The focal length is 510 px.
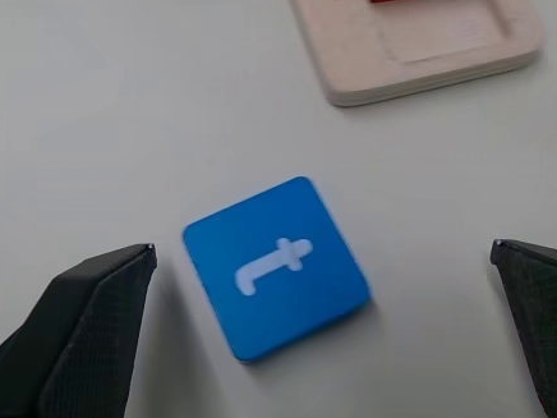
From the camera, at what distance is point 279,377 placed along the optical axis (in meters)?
0.111

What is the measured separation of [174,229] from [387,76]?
0.069m

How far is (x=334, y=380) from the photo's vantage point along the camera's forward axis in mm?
110

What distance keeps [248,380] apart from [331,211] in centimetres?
4.4

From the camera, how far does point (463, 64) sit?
0.138m

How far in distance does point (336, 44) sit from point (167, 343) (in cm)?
9.1

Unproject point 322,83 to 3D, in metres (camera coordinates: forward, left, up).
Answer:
(0.139, -0.012, 0.034)

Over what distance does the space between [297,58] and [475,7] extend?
2.19 inches

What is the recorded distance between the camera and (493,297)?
116mm

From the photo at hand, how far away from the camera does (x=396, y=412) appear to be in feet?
0.354

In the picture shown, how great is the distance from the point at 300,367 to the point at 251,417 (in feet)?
0.049

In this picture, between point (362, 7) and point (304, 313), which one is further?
point (362, 7)

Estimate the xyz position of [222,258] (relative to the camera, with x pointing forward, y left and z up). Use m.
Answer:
(0.109, 0.012, -0.011)

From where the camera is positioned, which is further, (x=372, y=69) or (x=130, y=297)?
(x=372, y=69)

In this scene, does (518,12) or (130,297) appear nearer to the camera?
(130,297)

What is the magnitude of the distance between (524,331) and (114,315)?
7.3cm

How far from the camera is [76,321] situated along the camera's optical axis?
6.7 centimetres

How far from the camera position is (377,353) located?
11.2 cm

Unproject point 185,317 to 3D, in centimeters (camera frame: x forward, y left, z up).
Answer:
(11.4, 2.1, -2.5)

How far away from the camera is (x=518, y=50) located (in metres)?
0.140

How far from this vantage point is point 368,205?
0.126 meters
